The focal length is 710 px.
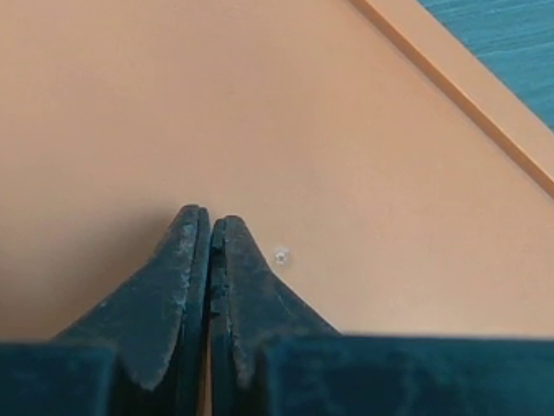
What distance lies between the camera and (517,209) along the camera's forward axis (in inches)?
7.14

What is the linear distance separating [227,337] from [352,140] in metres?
0.097

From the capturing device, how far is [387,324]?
162mm

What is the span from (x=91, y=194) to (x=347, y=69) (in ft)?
0.233

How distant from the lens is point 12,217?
0.460ft

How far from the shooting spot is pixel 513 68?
50.7 cm

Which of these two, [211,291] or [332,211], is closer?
[211,291]

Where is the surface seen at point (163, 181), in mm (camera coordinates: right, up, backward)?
(-25, 6, -153)

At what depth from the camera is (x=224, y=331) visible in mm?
85

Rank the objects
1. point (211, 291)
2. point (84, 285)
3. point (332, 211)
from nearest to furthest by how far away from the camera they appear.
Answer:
point (211, 291), point (84, 285), point (332, 211)

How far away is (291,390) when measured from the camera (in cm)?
3.4

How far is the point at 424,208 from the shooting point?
17.3 centimetres

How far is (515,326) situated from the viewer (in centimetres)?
17.2

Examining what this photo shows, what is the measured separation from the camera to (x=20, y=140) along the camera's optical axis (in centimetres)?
14.5

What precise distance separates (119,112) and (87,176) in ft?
0.054

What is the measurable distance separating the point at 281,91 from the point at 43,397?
142 mm

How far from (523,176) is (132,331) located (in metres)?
0.130

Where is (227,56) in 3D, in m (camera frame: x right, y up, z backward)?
(-0.012, 0.036, -0.167)

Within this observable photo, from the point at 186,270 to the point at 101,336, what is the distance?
2.7cm

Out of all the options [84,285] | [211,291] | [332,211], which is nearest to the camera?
[211,291]

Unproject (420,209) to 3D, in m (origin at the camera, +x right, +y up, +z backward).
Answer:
(0.033, 0.000, -0.173)

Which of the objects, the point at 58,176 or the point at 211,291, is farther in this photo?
the point at 58,176

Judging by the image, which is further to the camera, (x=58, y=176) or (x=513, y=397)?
(x=58, y=176)
